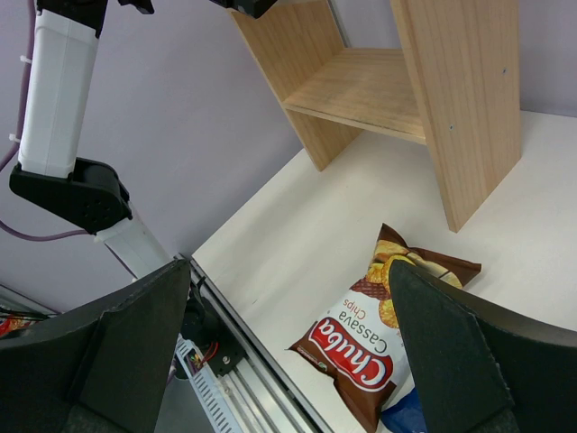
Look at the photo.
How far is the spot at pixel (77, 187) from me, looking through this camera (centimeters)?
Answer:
43.3 cm
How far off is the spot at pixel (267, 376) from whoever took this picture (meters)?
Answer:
0.612 m
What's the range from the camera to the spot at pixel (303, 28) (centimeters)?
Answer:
71.9 cm
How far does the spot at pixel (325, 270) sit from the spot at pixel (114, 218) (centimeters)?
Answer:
39.1 cm
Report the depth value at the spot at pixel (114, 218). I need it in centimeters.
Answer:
48.0 cm
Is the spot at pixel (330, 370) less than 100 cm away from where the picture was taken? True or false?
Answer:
True
